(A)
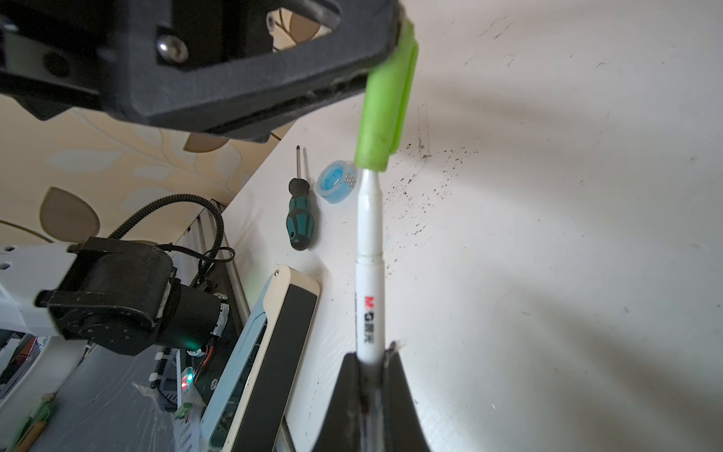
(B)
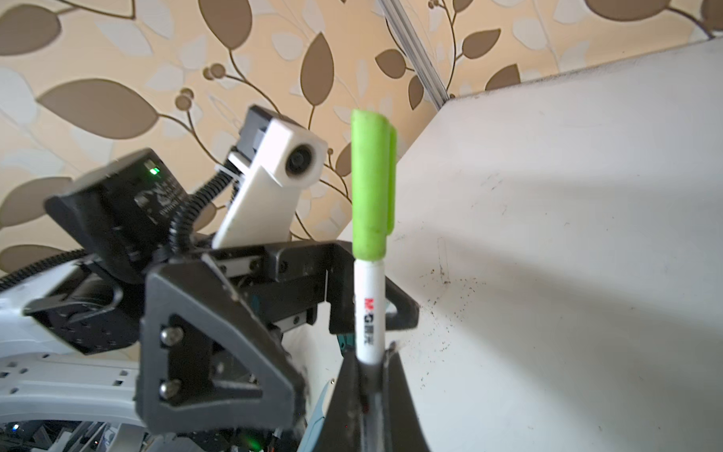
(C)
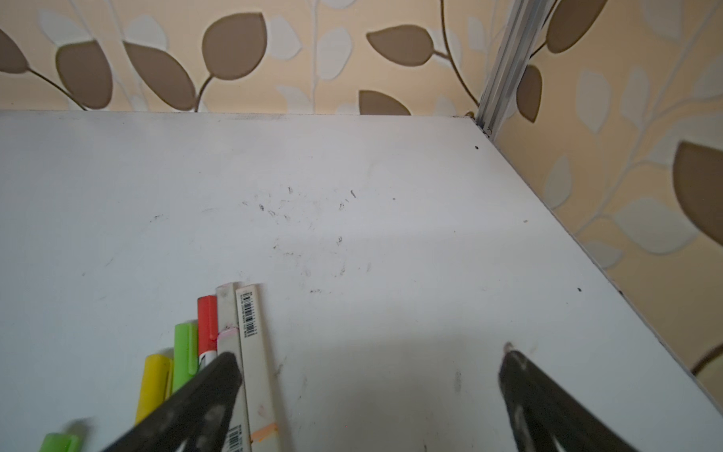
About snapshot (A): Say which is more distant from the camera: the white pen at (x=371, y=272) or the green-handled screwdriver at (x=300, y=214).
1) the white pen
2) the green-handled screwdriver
2) the green-handled screwdriver
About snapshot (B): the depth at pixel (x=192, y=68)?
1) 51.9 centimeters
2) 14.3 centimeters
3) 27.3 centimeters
1) 51.9 centimeters
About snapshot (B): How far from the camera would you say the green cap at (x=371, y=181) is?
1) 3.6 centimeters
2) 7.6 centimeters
2) 7.6 centimeters
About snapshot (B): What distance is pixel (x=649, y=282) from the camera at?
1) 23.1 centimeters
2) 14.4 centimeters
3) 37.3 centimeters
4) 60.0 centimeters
1) 23.1 centimeters
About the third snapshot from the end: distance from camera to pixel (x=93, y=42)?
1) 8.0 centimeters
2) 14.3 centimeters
1) 8.0 centimeters
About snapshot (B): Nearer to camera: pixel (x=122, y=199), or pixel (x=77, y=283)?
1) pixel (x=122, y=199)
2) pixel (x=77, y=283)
1) pixel (x=122, y=199)
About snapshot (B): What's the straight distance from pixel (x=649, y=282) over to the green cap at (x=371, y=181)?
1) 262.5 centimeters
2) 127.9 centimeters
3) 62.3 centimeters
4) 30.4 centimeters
4) 30.4 centimeters
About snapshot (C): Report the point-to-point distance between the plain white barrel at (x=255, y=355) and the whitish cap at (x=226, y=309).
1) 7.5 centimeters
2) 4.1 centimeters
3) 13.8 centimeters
2) 4.1 centimeters
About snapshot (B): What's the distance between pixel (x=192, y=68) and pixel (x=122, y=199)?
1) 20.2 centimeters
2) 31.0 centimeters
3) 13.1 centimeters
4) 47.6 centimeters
4) 47.6 centimeters
